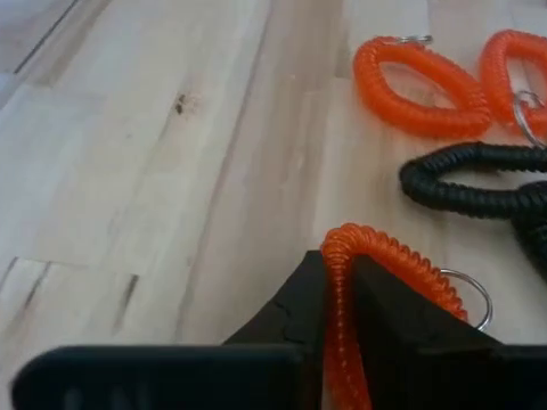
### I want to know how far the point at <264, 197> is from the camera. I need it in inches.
5.1 inches

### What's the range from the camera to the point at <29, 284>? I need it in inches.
4.6 inches

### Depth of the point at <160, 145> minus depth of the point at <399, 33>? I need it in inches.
-1.4 inches

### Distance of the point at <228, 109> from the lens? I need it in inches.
6.0 inches

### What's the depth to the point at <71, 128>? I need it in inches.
5.8 inches

